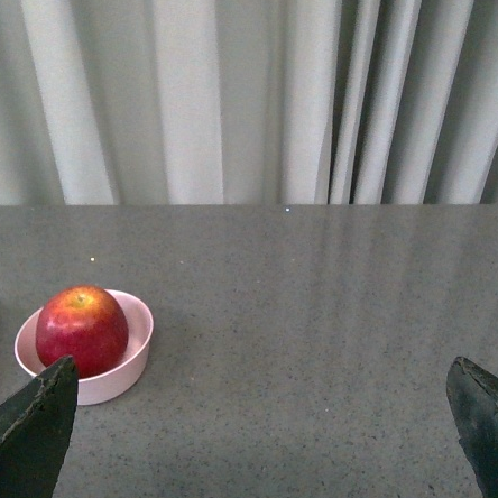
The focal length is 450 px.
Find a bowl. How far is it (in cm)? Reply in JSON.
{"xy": [102, 387], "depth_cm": 36.9}
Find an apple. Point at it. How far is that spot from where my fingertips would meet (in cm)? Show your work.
Where the fingertips would meet: at (261, 369), depth: about 10.0 cm
Apple: at (82, 324), depth: about 36.3 cm
Forward = object depth - fingertip depth = 36.3 - 10.0 = 26.3 cm
Right of the fingertips: about -12.5 cm
Down from the fingertips: about 2.3 cm
Total distance = sqrt(forward^2 + right^2 + down^2) = sqrt(26.3^2 + (-12.5)^2 + 2.3^2) = 29.2 cm
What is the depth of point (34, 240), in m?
0.626
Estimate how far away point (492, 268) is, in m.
0.558
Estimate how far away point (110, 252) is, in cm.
59.5
